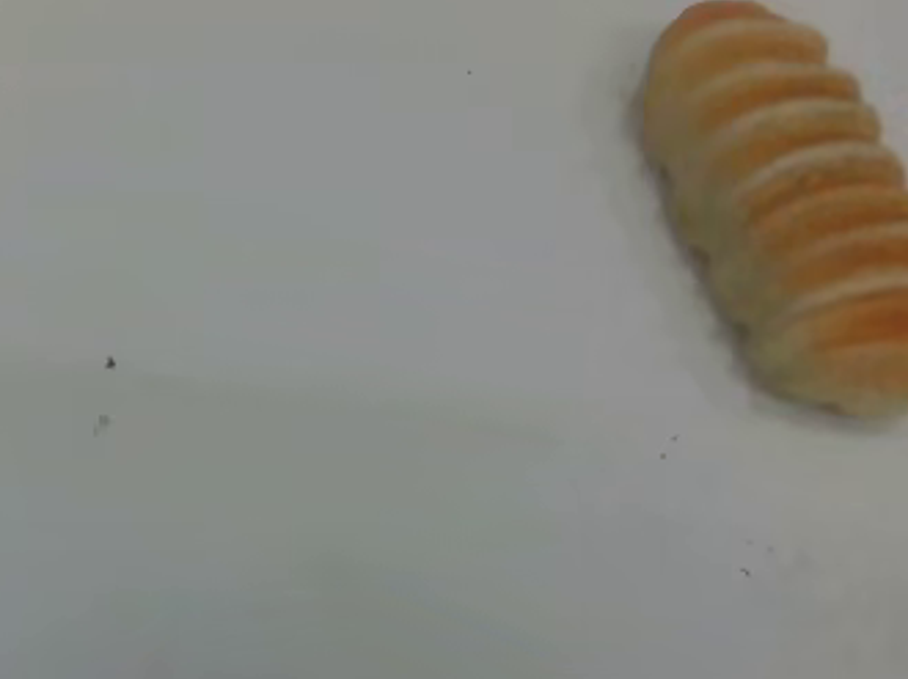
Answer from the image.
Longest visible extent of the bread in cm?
Around 14.5cm.
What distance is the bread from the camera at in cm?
Around 48.9cm.
